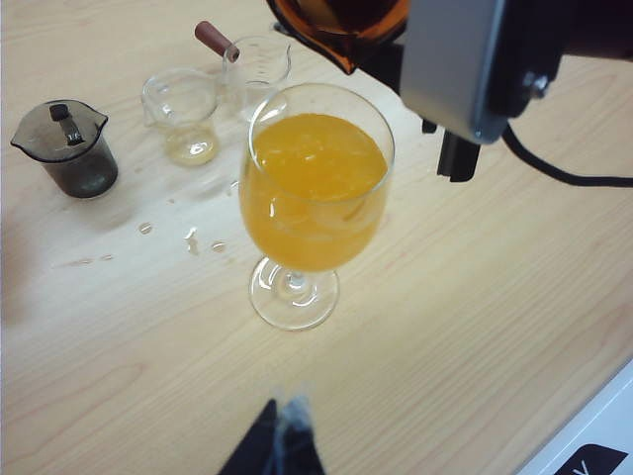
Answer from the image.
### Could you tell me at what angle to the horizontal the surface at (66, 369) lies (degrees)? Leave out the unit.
0

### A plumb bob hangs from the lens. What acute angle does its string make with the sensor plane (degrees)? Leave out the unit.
64

